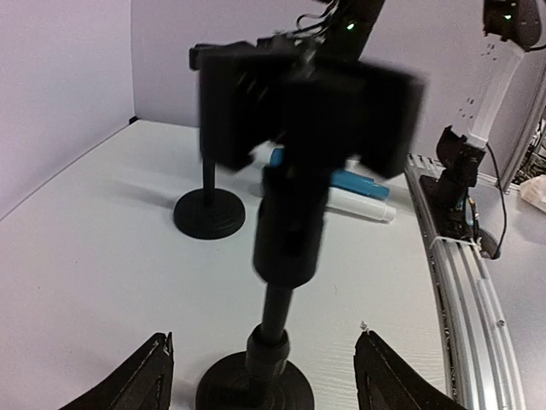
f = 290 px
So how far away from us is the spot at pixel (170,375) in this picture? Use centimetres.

8.8

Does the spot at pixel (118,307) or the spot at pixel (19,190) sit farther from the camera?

spot at pixel (19,190)

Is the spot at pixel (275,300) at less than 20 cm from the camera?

Yes

